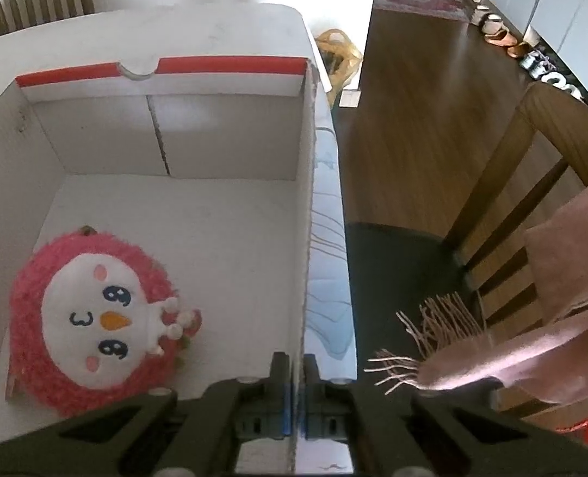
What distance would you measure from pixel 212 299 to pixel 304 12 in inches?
45.02

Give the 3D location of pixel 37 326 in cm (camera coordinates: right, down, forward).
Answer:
(-11.7, 3.9, 15.5)

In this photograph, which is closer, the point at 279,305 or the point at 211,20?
the point at 279,305

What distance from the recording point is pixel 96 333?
160 millimetres

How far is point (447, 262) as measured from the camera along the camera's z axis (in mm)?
640

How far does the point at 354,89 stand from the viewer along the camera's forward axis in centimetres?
145.6

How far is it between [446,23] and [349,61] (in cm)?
129.3

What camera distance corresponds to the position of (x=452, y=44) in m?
1.870

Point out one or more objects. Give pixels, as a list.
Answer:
- box (305, 201)
- wooden chair (522, 201)

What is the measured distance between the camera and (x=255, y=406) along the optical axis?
8.6 centimetres

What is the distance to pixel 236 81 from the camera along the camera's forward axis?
22.4 centimetres

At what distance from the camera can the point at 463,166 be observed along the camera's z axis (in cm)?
134.4

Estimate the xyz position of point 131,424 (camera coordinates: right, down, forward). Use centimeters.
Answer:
(-3.1, 3.5, 6.6)

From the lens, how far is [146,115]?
0.249 meters

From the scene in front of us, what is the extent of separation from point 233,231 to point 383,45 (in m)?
1.852

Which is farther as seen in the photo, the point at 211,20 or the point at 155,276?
the point at 211,20

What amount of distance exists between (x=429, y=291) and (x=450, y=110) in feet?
3.918

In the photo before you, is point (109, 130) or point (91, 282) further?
point (109, 130)
